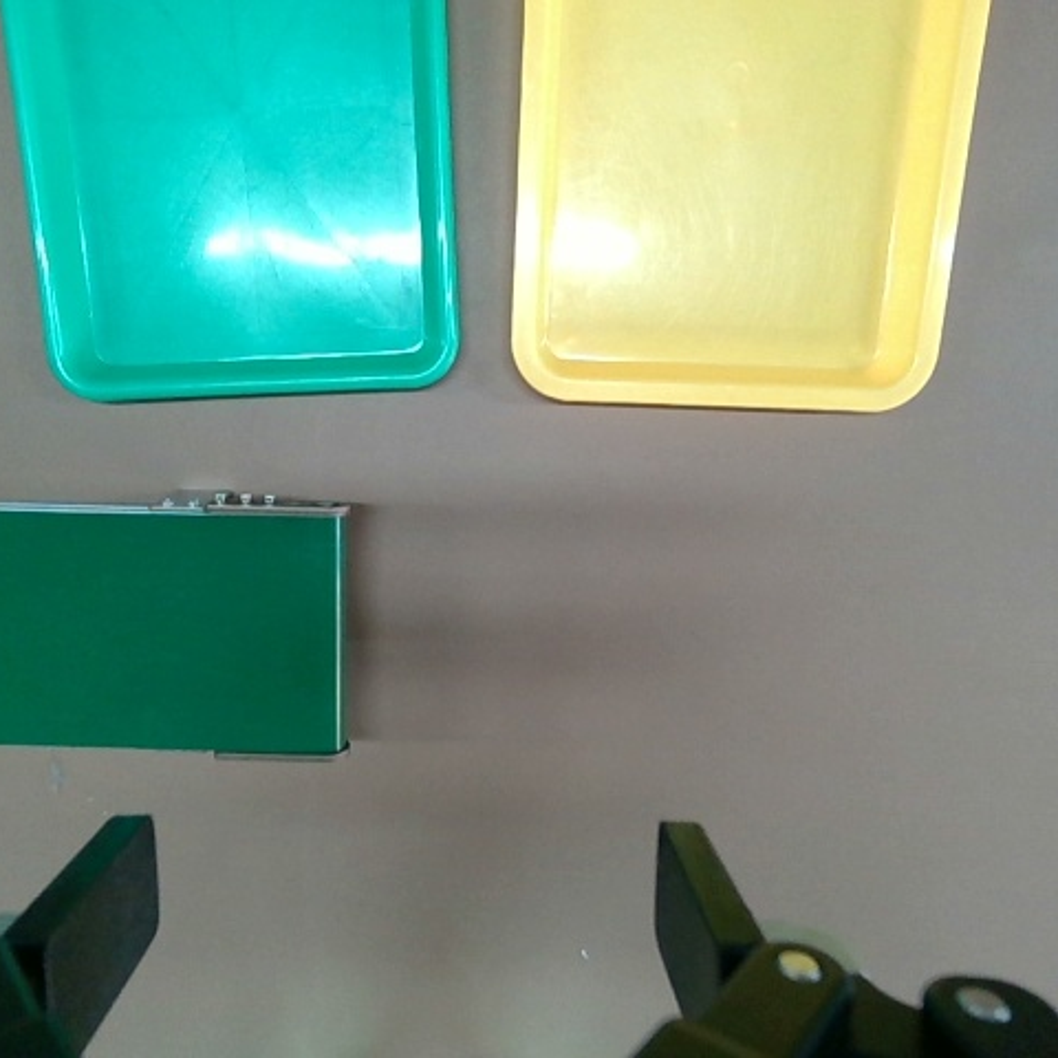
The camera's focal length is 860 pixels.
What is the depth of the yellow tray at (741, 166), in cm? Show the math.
Real size ≈ 26.5 cm
Opposite edges: (518, 192), (958, 207)
Size in the image = √((958 - 518)² + (207 - 192)²) = 440 px
Depth = focal length · real size / size in the image = 860 · 26.5 / 440 = 51.8 cm
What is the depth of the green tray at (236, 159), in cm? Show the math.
Real size ≈ 25.3 cm
Opposite edges: (28, 202), (451, 184)
Size in the image = √((451 - 28)² + (202 - 184)²) = 423 px
Depth = focal length · real size / size in the image = 860 · 25.3 / 423 = 51.4 cm
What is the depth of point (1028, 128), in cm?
51.9
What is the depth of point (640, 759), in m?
0.608
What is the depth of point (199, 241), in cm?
53.1
